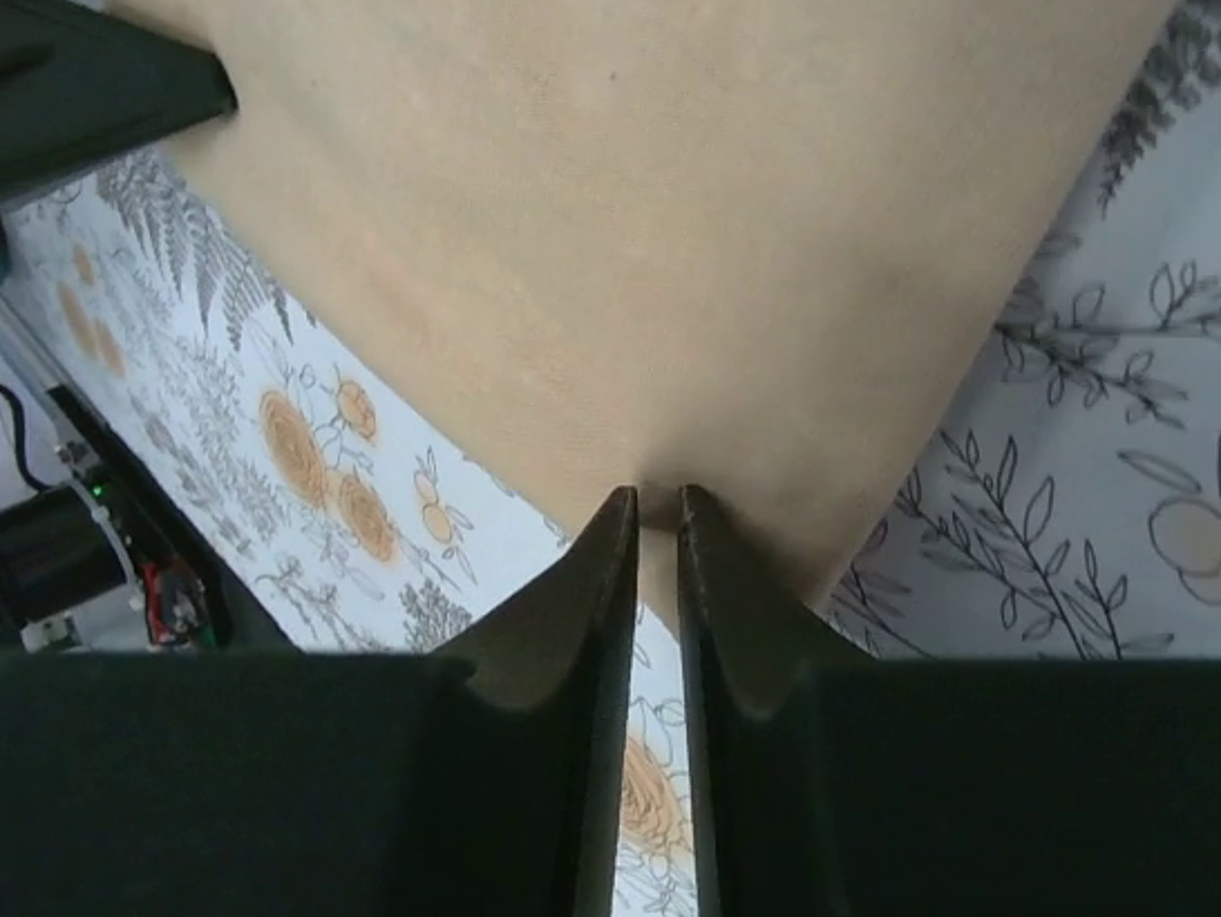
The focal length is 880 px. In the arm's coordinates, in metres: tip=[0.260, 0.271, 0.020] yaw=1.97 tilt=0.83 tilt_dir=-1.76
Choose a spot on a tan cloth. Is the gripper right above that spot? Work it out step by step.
Tan cloth: pixel (671, 157)
Spot straight below the gripper: (668, 498)
Error right in the picture ≈ 0.002 m
Error up in the picture ≈ 0.058 m
Picture right, in the arm's axes = (cos(yaw), sin(yaw)) = (cos(1.97), sin(1.97)) = (-0.389, 0.921)
Picture up, in the arm's axes = (-sin(yaw), cos(yaw)) = (-0.921, -0.389)
Move = error right · picture right + error up · picture up = 0.002 · (-0.389, 0.921) + 0.058 · (-0.921, -0.389) = (-0.054, -0.021) m
Goal = tip + move = (0.260, 0.271) + (-0.054, -0.021) = (0.206, 0.250) m
Distance to move = √((-0.054)² + (-0.021)²) = 0.058 m
Lined up (within 0.02 m)? 0.058 ≥ 0.02, so no
